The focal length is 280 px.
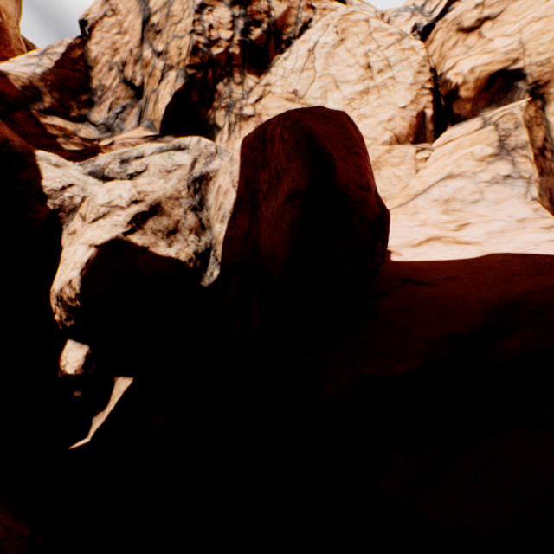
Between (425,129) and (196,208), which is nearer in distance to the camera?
(196,208)

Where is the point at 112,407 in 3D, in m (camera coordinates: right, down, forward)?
(-3.37, 2.66, 5.66)

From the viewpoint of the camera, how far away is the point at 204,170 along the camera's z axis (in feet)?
22.3

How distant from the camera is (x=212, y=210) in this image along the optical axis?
6.51 meters

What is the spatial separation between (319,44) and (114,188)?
1787 cm

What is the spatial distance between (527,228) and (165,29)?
20.9 metres

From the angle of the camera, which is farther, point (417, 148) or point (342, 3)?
point (342, 3)

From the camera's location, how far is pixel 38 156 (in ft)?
29.5

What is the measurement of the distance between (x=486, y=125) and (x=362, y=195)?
11.9 m

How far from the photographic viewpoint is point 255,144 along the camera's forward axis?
17.4 feet

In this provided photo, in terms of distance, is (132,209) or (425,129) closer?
(132,209)

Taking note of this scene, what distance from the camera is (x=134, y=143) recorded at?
45.5 ft

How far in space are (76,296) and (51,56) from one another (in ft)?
72.7

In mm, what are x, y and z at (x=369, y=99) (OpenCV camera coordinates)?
(5052, -9748, 15180)

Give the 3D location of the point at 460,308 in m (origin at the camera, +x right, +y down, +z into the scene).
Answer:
(2.72, 0.47, 4.11)

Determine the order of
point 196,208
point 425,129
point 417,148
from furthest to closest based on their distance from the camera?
point 425,129 > point 417,148 > point 196,208

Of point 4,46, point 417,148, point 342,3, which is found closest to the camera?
point 417,148

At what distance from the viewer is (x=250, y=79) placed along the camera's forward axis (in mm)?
16125

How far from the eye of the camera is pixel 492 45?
13352 mm

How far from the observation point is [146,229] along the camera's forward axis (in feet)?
18.6

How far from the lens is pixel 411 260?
5910 millimetres

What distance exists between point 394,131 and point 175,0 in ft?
50.2

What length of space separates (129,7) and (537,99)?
24.1 meters
